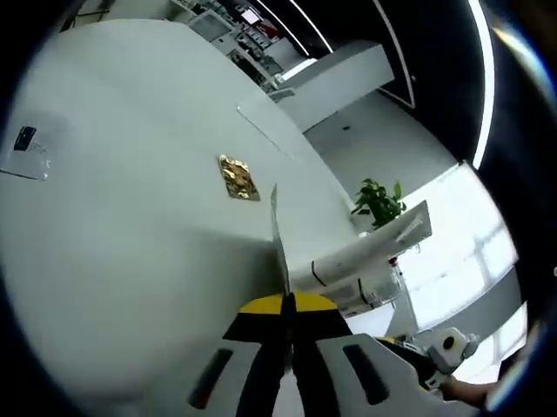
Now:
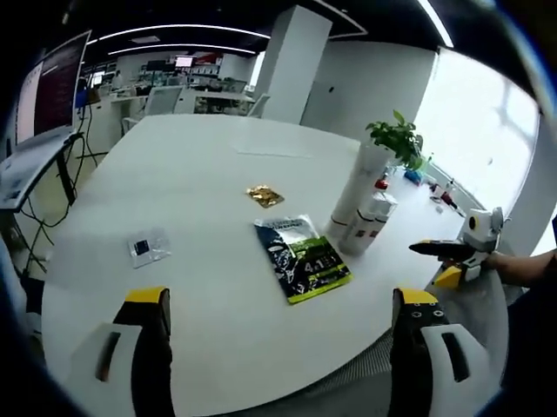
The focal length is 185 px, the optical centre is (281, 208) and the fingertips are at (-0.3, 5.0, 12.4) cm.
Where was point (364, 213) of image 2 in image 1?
[366, 291]
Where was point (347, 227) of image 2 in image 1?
[326, 290]
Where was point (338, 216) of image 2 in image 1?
[323, 271]
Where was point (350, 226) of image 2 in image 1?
[332, 292]
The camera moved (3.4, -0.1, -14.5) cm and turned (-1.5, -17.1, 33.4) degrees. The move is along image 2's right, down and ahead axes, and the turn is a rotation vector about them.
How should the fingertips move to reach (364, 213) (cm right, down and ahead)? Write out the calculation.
Same point in image 1: (366, 291)
Lens distortion: too large to triangulate
Depth ≈ 27.1 cm
Right of the camera ≈ 13.0 cm
Down from the camera ≈ 0.8 cm
From the fingertips = (right, down, depth) − fingertips = (13.0, 0.8, 27.1) − (-0.3, 5.0, 12.4) = (13.3, -4.2, 14.7) cm
Between the fingers? no
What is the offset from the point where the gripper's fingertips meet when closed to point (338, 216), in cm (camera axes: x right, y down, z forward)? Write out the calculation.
Same point in image 1: (323, 271)
Lens distortion: small
With the camera's turn undone = (323, 271) rotated by (1.5, 17.1, -33.4) degrees = (416, 219)
Disparity in x = 416 − 338 = 78 px
Pixels from centre = 416 − 281 = 135 px
Depth = (focal length × move right − pixels from centre × move ahead) / disparity = (185 × 3.4 − 135 × (-14.5)) / 78 = (629 − (-1957.5)) / 78 = 2586.5 / 78 = 33.2 cm
Right of the camera ≈ 10.5 cm
Down from the camera ≈ 1.5 cm
From the fingertips = (right, down, depth) − fingertips = (10.5, 1.5, 33.2) − (-0.3, 5.0, 12.4) = (10.8, -3.5, 20.8) cm
Between the fingers? no
